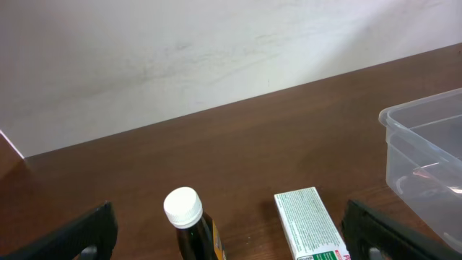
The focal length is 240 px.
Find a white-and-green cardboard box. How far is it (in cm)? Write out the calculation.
Pixel: (313, 237)
Opposite edges: (286, 236), (332, 220)
Size in the image = √((332 − 286)² + (236 − 220)²) = 49 px
True size ≈ 5.1 cm
Distance from the camera = focal length × true size ÷ size in the image = 240 × 5.1 ÷ 49 = 25.0 cm
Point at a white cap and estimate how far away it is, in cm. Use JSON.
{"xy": [188, 199], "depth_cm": 17.4}
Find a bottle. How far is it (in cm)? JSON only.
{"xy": [199, 243], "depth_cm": 18.6}
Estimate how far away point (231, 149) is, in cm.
45.4
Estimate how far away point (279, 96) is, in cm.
61.2
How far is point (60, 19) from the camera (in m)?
0.52
